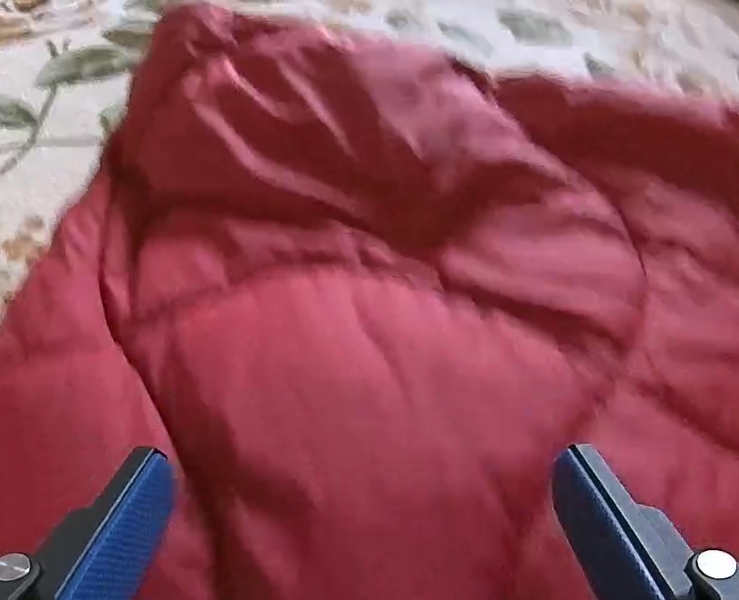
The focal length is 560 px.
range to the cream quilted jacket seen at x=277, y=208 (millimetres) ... not found
the spot at pixel x=71, y=547 camera distance (millimetres) ... 73
the spot at pixel x=698, y=572 depth value (millimetres) ... 66
camera-to-red quilted padded jacket seen at x=401, y=335 distance (millimetres) ... 145
